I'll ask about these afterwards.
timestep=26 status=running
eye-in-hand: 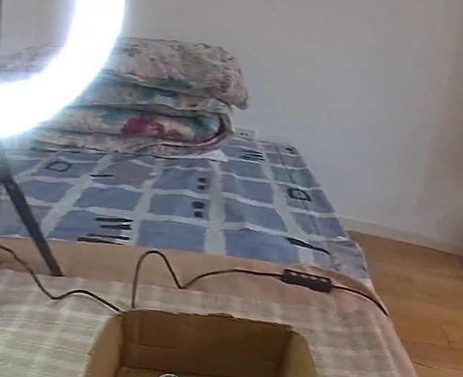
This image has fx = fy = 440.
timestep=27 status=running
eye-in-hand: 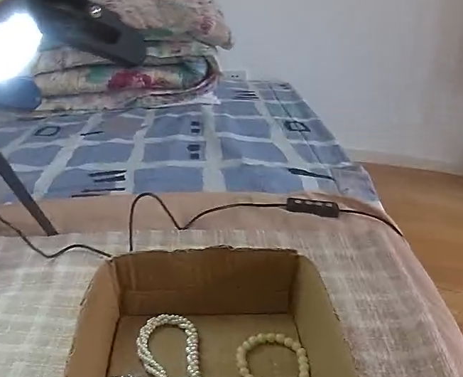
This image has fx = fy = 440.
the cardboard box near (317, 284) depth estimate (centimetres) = 32.3
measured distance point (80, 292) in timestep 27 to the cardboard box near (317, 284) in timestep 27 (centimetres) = 22.7
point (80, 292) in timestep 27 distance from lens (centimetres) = 39.9
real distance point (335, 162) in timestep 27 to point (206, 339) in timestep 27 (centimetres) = 55.2
